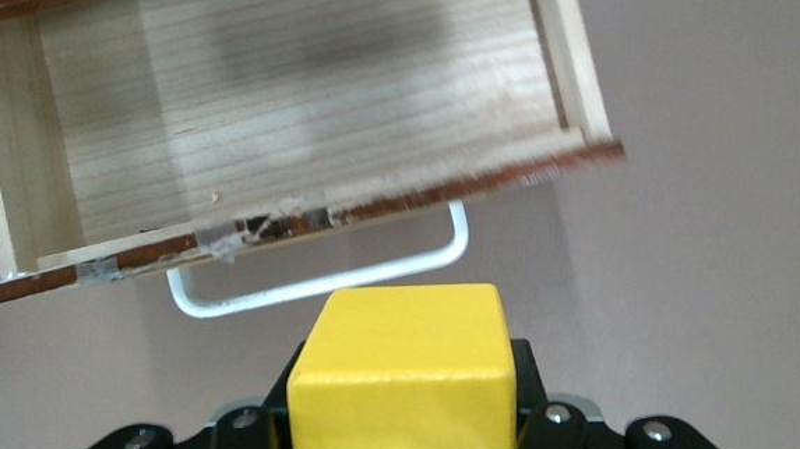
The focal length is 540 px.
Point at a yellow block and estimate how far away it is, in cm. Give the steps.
Location: (401, 382)
Opposite edges: (288, 393), (514, 393)
Span in pixels = 514 − 288 = 226 px
True span ≈ 4.8 cm
Depth = focal length × true span / span in pixels = 540 × 4.8 / 226 = 11.5 cm
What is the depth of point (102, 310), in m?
0.447
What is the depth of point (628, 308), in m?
0.420
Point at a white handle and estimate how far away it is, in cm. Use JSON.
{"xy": [197, 307], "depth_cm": 29.1}
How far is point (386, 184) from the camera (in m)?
0.255
